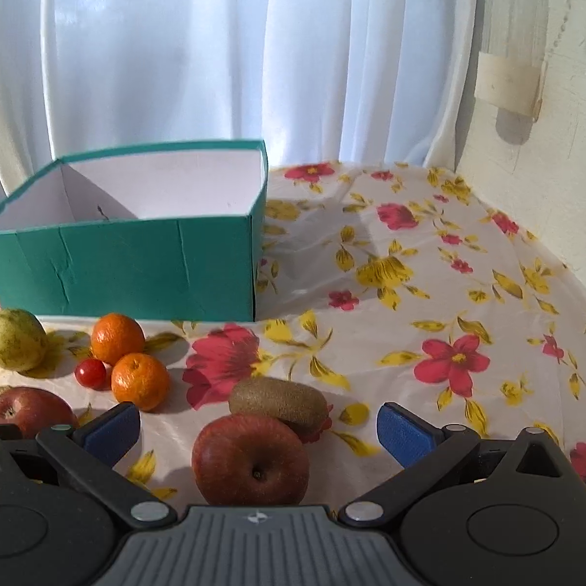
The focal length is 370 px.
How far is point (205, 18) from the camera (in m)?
0.397
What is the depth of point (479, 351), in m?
0.300
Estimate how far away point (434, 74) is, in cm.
49.0
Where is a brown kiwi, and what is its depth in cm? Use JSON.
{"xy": [296, 404], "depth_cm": 22.5}
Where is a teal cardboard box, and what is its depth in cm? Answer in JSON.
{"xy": [153, 231], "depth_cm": 26.3}
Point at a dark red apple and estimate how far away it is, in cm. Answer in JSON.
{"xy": [247, 459], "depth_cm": 18.4}
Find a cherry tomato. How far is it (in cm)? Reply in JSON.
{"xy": [90, 372], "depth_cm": 26.9}
